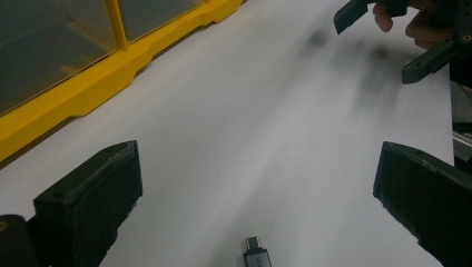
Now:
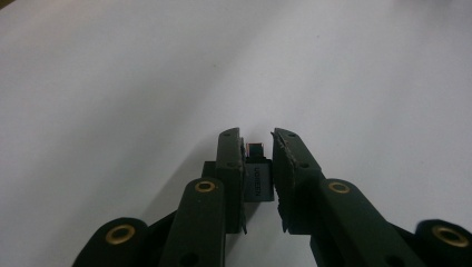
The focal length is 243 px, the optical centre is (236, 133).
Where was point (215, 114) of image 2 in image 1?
[218, 212]
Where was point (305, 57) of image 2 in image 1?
[288, 159]
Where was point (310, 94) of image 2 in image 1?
[293, 190]
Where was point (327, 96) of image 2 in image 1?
[307, 191]
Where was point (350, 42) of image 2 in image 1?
[322, 145]
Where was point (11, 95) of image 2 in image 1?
hidden
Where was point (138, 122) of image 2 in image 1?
[156, 222]
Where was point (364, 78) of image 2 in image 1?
[336, 174]
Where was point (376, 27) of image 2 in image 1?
[342, 131]
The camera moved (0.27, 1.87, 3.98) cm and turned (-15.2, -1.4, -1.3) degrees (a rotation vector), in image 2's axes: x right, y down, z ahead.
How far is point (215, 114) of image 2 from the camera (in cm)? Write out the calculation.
In image 1: (218, 212)
Lens distortion: small
Without the rotation = (218, 212) rotated by (15.2, 1.4, 1.3) degrees = (224, 145)
Disparity in y = 145 - 114 = 31 px
Pixels from centre = 145 - 133 = 12 px
Depth = (focal length * move down - pixels from centre * move ahead) / disparity = (243 * 1.87 - 12 * 3.98) / 31 = (454.41 - 47.76) / 31 = 406.65 / 31 = 13.1 cm
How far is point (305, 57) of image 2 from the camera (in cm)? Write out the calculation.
In image 1: (288, 159)
Lens distortion: small
Without the rotation = (288, 159) rotated by (15.2, 1.4, 1.3) degrees = (295, 95)
Disparity in y = 95 - 57 = 38 px
Pixels from centre = 95 - 133 = -38 px
Depth = (focal length * move down - pixels from centre * move ahead) / disparity = (243 * 1.87 - (-38) * 3.98) / 38 = (454.41 - (-151.24)) / 38 = 605.65 / 38 = 15.9 cm
